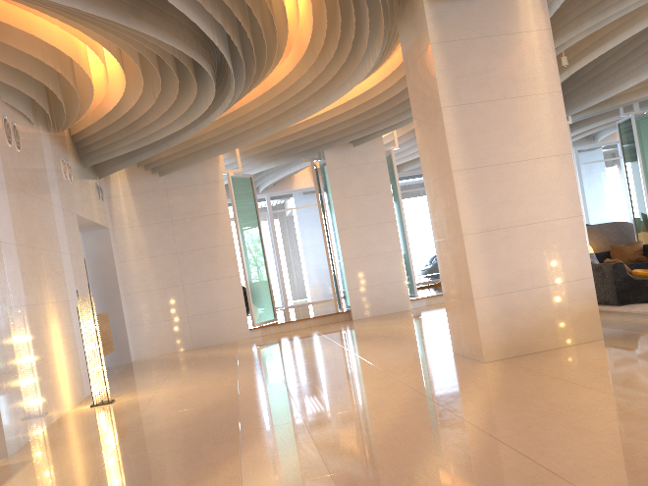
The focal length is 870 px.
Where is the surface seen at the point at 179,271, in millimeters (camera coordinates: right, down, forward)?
(-2880, 575, 17790)

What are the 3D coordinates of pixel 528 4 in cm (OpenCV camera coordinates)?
(202, -235, 848)

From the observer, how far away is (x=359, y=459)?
5.21 meters

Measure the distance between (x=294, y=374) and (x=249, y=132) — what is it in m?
5.99

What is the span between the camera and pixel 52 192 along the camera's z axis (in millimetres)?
12049

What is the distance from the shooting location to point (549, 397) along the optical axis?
6011 mm

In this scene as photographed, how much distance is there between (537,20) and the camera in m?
8.49

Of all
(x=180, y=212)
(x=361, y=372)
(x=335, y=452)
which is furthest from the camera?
(x=180, y=212)

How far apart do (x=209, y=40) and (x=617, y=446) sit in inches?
273

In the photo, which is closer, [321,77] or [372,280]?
[321,77]

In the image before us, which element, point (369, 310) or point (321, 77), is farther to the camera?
point (369, 310)

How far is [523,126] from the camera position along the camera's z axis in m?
8.43

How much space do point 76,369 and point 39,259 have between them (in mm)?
1742

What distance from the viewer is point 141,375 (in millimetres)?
13696

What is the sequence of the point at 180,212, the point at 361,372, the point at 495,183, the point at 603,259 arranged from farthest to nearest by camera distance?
the point at 180,212
the point at 603,259
the point at 361,372
the point at 495,183

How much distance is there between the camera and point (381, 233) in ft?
58.9

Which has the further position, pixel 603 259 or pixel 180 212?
pixel 180 212

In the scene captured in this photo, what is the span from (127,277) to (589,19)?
35.4ft

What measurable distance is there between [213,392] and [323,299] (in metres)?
15.6

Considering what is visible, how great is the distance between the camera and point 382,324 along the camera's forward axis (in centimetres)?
1539

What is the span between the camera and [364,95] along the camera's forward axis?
1486 cm

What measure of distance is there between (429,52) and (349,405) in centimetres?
352

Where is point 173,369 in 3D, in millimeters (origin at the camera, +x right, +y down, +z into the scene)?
(-2322, 1967, 13753)
